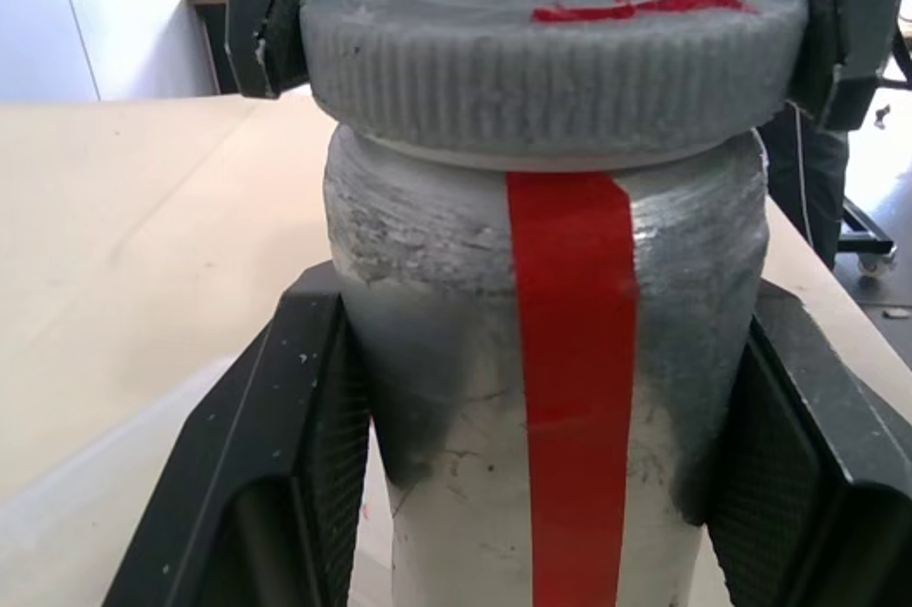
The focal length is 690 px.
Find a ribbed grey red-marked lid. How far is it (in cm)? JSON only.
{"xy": [463, 45], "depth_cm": 5.3}
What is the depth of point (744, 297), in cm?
6.5
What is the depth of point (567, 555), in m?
0.073
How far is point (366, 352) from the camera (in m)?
0.072
